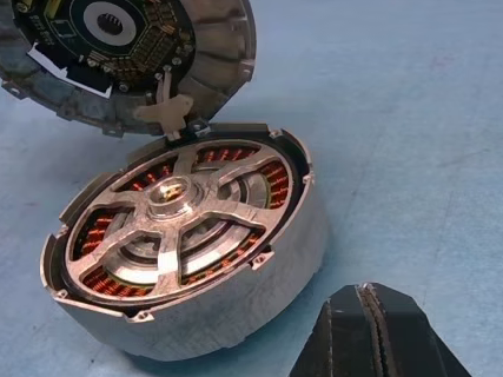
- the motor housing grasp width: 8.8 cm
